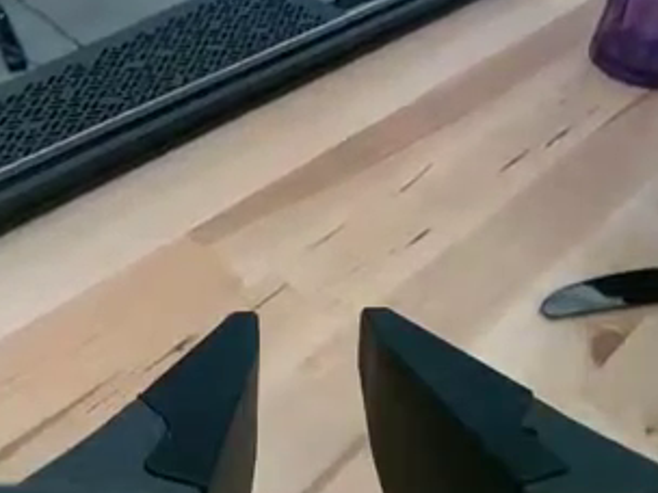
Operator: What's the depth to the surface at (535, 156)? A rough figure will do. Answer in a sentence.
Robot: Its depth is about 421 millimetres.
Operator: If you measured straight from the surface at (477, 331) to the surface at (459, 78) with a ruler, what would you get? A rough figure will do. Tell me briefly.
Robot: roughly 204 millimetres
Operator: Any idea how far the surface at (66, 161) is from the surface at (488, 74)? A rough figure will do. Answer in a sentence.
Robot: I'd say 281 millimetres.
Operator: What depth does the camera see the surface at (221, 87) at? A rough figure will do. Answer in a sentence.
Robot: Its depth is about 400 millimetres.
Operator: How far off is the surface at (221, 87) from the surface at (535, 156)? A rough figure will do. Tell me briefly.
Robot: Best guess: 186 millimetres.
Operator: how far behind the surface at (481, 158), depth-wise, is the surface at (488, 74)? A rough figure will do. Tell me briefly.
Robot: Looks like 62 millimetres.
Operator: At what distance from the camera does the surface at (477, 331) appear? A rough figure will do. Tell me briefly.
Robot: Depth: 327 millimetres.
